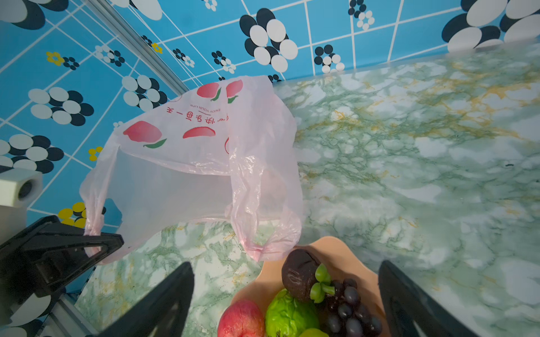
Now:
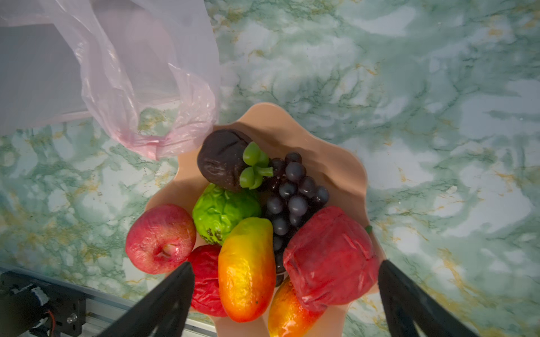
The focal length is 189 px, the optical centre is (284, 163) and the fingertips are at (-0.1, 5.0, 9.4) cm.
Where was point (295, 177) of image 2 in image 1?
[352, 300]
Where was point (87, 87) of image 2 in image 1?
[236, 210]
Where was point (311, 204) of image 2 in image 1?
[365, 332]
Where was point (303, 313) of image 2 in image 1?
out of view
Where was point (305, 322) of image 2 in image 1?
out of view
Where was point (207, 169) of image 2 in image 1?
[289, 277]
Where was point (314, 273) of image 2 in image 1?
out of view
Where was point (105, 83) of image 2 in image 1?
[243, 209]
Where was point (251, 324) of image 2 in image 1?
out of view
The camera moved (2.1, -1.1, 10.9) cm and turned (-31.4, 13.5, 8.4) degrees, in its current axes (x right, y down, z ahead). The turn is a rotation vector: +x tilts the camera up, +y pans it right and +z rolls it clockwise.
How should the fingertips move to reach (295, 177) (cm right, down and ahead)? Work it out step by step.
In image 1: (352, 300)
Lens distortion: small
With the camera's turn undone = (352, 300) rotated by (31.4, -13.5, -8.4) degrees = (305, 169)
Disparity in x = 305 − 295 = 10 px
Pixels from centre = 305 − 284 = 21 px
Depth = (focal length × move right − pixels from centre × move ahead) ÷ disparity = (189 × 2.1 − 21 × 10.9) ÷ 10 = (396.9 − 228.9) ÷ 10 = 168 ÷ 10 = 16.8 cm
Right of the camera ≈ 0.9 cm
Down from the camera ≈ 1.1 cm
Offset = (right, down, depth) − fingertips = (0.9, 1.1, 16.8) − (-0.1, 5.0, 9.4) = (1.0, -3.9, 7.4) cm
Between the fingers? no
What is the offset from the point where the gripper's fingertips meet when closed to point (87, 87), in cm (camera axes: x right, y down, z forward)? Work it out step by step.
In image 1: (236, 210)
Lens distortion: small
With the camera's turn undone = (236, 210) rotated by (31.4, -13.5, -8.4) degrees = (183, 114)
Disparity in x = 183 − 87 = 96 px
Pixels from centre = 183 − 284 = -101 px
Depth = (focal length × move right − pixels from centre × move ahead) ÷ disparity = (189 × 2.1 − (-101) × 10.9) ÷ 96 = (396.9 − (-1100.9)) ÷ 96 = 1497.8 ÷ 96 = 15.6 cm
Right of the camera ≈ -16.4 cm
Down from the camera ≈ -5.9 cm
Offset = (right, down, depth) − fingertips = (-16.4, -5.9, 15.6) − (-0.1, 5.0, 9.4) = (-16.3, -10.9, 6.2) cm
Between the fingers? no
